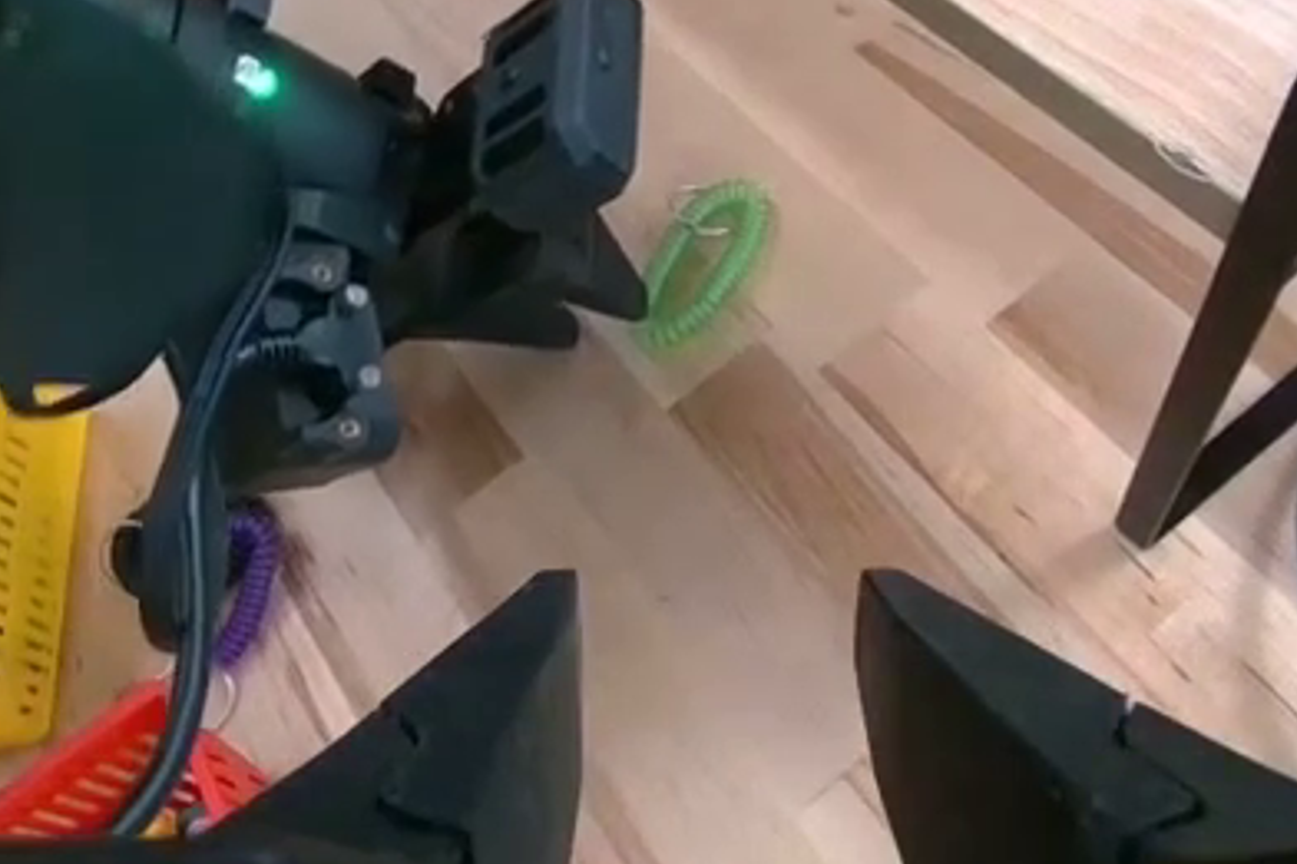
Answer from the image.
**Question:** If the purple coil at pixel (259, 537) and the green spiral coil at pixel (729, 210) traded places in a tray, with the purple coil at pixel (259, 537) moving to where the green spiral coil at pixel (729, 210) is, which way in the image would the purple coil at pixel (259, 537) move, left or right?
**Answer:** right

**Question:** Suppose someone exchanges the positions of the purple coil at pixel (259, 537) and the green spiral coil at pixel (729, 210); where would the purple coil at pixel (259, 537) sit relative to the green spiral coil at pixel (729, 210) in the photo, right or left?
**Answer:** right

